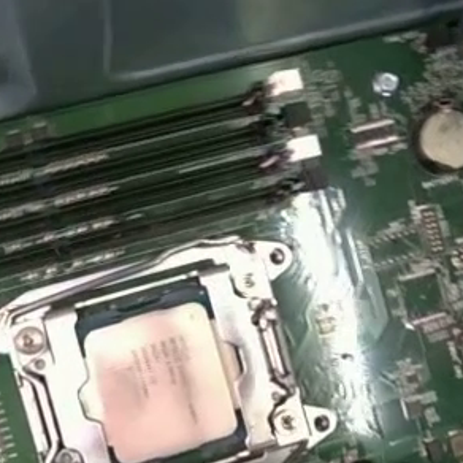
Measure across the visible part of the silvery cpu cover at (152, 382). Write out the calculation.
Actual span ≈ 8.3 cm
Edge pixels: (27, 419), (284, 344)
Apparent span = sqrt((284 - 27)^2 + (419 - 344)^2) = 268 px
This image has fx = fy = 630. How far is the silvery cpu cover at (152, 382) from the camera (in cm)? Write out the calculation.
Distance from the camera = focal length * actual span / apparent span = 630 * 8.3 / 268 = 19.5 cm
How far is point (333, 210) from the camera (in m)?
0.21
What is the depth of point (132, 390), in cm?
19.0
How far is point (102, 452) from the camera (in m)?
0.19
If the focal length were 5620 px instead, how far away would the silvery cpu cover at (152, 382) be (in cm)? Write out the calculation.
Distance from the camera = focal length * actual span / apparent span = 5620 * 8.3 / 268 = 174.1 cm
